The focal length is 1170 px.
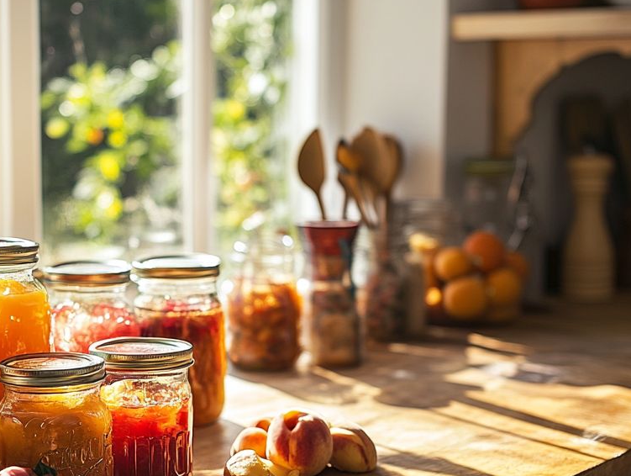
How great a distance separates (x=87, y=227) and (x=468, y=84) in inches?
31.7

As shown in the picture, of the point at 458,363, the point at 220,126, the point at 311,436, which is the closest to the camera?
the point at 311,436

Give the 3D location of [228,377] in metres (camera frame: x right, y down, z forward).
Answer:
(-0.13, 0.21, 1.78)

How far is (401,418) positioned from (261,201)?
0.92m

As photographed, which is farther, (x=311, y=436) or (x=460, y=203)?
(x=460, y=203)

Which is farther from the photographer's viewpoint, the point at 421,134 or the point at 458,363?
the point at 421,134

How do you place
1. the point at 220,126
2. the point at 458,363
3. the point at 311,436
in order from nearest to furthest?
the point at 311,436
the point at 458,363
the point at 220,126

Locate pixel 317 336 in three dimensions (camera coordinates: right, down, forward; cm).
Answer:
(0, 16, 184)

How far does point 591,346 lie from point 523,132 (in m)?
0.56

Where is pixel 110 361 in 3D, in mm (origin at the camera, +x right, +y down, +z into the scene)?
(-210, 126, 1192)

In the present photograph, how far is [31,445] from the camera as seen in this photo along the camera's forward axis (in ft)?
3.63

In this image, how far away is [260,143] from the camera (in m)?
2.37

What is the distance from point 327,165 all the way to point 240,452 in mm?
1094

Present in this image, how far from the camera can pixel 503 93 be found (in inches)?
94.3

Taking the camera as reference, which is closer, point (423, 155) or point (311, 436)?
point (311, 436)

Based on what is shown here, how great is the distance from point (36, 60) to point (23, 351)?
0.84 meters

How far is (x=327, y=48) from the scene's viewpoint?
242cm

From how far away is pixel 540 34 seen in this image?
7.30ft

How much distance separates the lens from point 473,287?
2.13 m

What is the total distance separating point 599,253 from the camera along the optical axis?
2534 millimetres

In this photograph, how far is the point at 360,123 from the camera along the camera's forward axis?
7.98ft

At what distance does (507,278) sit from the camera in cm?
217

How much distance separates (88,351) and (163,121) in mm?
945
